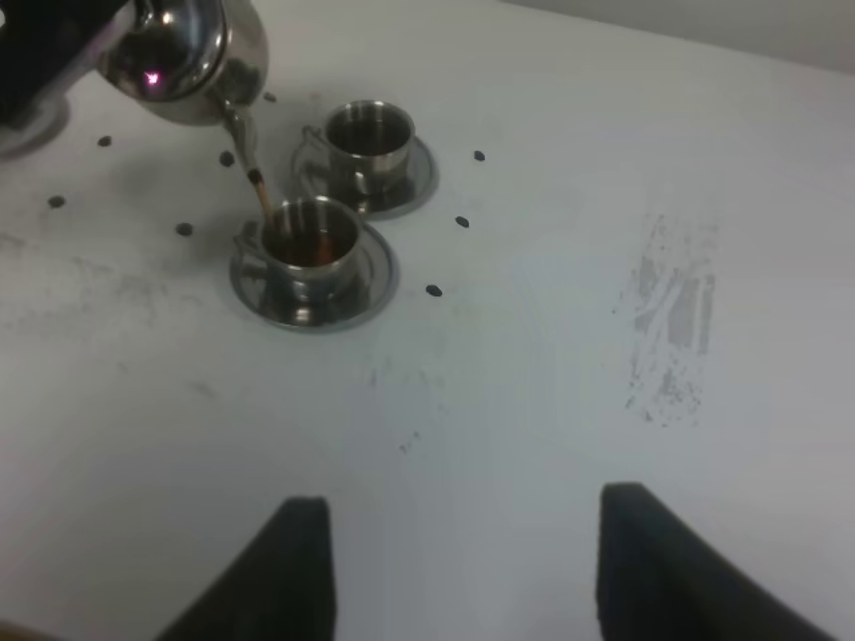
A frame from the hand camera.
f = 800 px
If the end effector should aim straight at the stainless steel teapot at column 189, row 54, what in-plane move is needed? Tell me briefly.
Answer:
About 107 millimetres to the left and 48 millimetres up.
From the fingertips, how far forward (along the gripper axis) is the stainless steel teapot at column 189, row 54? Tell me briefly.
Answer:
275 millimetres ahead.
